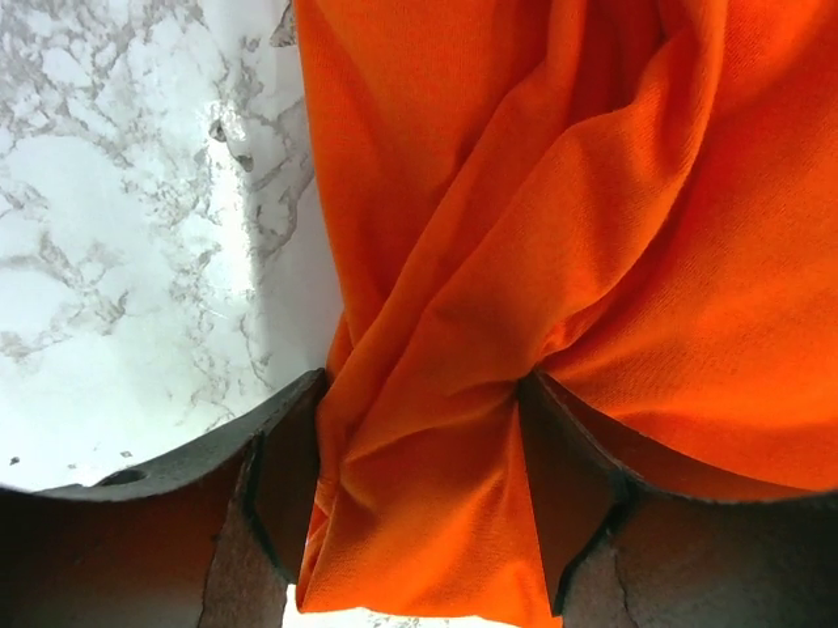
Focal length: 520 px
* **distance, fingertips to the orange cloth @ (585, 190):** 6.9 centimeters
